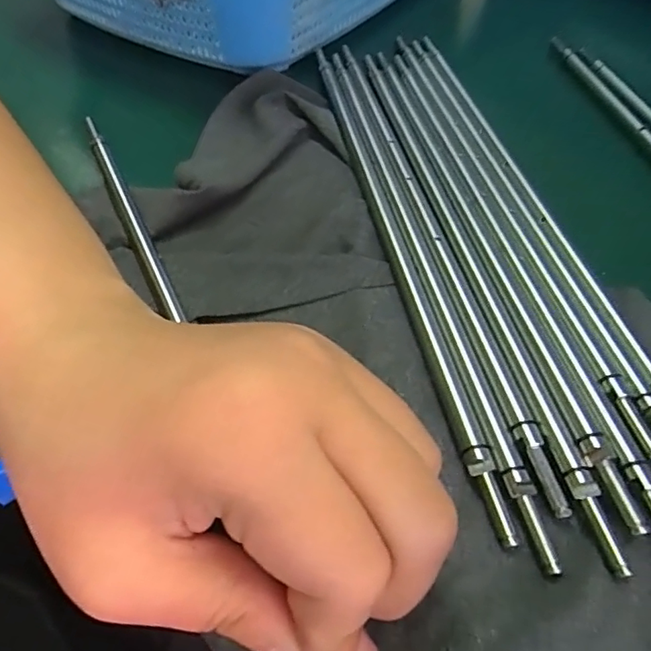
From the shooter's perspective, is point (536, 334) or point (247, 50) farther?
point (247, 50)

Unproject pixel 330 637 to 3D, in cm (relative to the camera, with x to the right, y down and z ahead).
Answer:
(0.1, 6.1, 10.3)

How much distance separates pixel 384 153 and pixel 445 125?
36mm

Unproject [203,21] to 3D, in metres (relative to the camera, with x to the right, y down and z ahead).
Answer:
(-0.066, -0.164, 0.283)

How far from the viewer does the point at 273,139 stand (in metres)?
0.25

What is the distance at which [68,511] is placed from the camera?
0.11 m

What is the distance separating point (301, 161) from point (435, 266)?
95 mm

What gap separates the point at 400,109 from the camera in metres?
0.26

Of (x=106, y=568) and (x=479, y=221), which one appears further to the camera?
(x=479, y=221)

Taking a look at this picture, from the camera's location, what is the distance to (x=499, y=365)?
16.9cm

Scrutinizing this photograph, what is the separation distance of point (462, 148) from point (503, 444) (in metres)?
0.14

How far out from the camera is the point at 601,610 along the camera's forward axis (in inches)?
4.99

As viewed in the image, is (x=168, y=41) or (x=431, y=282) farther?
(x=168, y=41)

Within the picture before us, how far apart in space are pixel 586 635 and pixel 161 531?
10.0 cm

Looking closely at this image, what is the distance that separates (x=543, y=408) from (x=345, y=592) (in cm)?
9.0

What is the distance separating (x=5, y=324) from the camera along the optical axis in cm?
13.3

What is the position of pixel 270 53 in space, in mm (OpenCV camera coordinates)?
(-32, -155, 301)

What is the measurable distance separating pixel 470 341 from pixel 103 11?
11.80 inches

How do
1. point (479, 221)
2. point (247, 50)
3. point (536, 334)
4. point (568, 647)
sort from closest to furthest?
1. point (568, 647)
2. point (536, 334)
3. point (479, 221)
4. point (247, 50)

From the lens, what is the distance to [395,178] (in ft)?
0.75

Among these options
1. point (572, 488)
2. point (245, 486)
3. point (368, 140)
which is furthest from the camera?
point (368, 140)

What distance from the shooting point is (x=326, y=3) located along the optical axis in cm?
31.2

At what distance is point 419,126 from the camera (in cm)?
25.1
